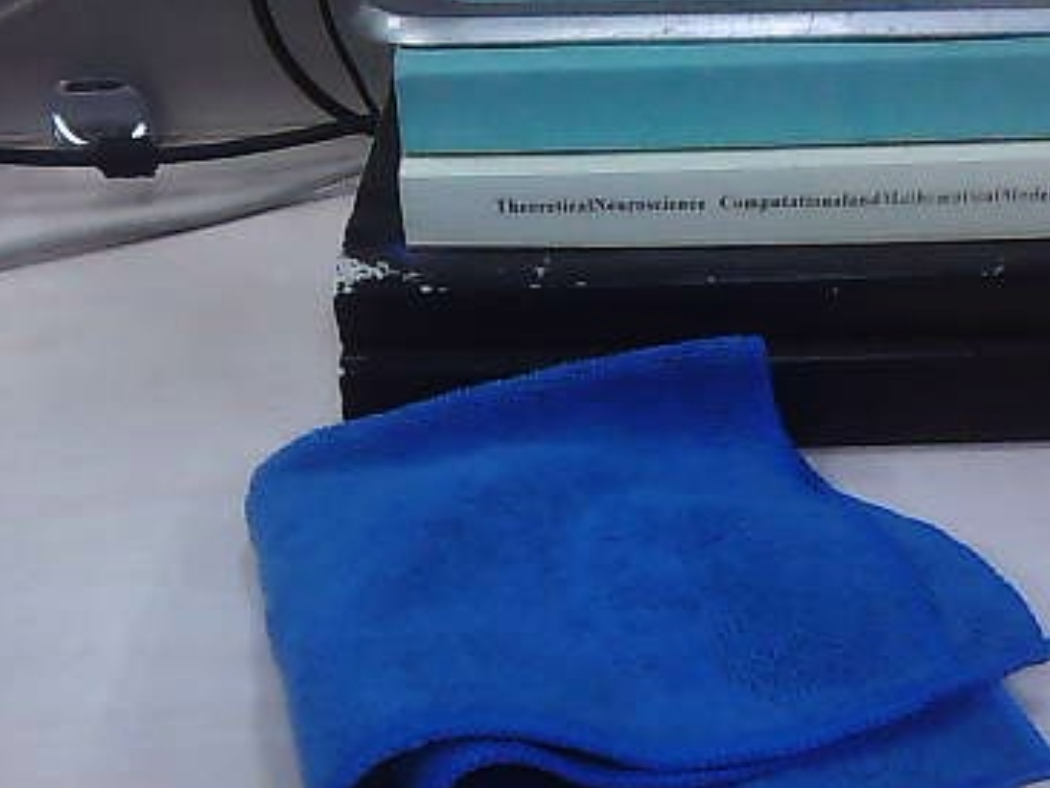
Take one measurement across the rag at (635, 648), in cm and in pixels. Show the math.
Real size ≈ 16.3 cm
Endpoints: (288, 709), (1011, 584)
Size in pixels = sqrt((1011 - 288)^2 + (709 - 584)^2) = 734 px
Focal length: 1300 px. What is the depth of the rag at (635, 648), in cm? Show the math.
Depth = focal length * real size / size in pixels = 1300 * 16.3 / 734 = 28.9 cm
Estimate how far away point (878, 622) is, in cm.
29.1
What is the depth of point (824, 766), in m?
0.267
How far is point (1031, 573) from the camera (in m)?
0.338
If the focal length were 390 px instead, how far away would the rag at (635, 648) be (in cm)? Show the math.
Depth = focal length * real size / size in pixels = 390 * 16.3 / 734 = 8.7 cm
